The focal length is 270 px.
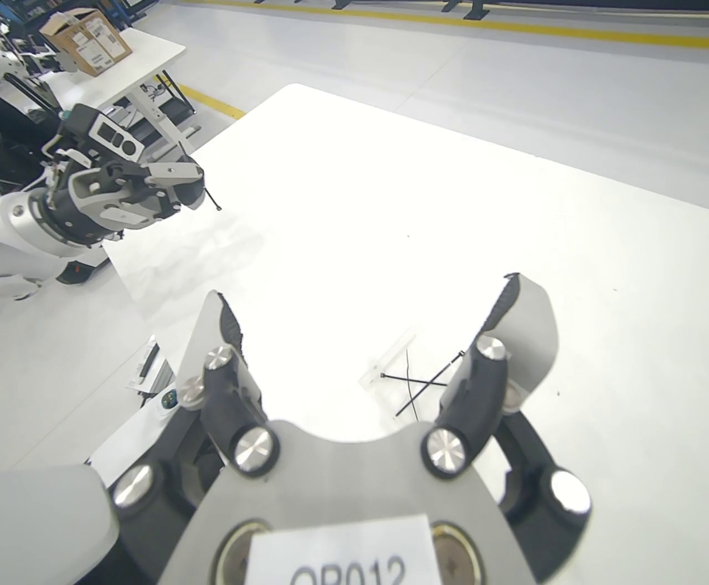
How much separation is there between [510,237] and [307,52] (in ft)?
8.815

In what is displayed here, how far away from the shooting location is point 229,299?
381mm

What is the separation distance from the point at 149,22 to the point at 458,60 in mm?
4513

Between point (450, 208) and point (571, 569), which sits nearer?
point (571, 569)

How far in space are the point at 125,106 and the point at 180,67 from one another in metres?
0.835

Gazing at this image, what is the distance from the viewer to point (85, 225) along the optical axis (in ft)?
0.869

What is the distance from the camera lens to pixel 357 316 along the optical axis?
32.9cm

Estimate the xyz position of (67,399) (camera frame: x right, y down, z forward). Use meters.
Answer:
(-1.473, 0.596, 1.238)

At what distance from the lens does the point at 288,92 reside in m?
0.623

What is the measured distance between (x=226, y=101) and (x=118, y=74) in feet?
3.736

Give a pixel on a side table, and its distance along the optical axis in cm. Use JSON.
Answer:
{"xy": [148, 52], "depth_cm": 116.0}

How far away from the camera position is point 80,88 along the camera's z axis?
45.41 inches

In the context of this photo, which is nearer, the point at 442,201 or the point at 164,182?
the point at 164,182

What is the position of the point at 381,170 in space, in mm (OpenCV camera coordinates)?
(43, -191, 433)

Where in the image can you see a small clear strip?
[390, 357]

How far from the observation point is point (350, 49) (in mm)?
1991

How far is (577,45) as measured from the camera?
4.765 ft

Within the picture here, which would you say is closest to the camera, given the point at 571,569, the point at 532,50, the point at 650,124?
the point at 571,569

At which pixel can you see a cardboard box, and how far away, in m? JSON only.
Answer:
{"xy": [82, 35], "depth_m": 1.074}

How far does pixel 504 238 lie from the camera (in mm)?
333
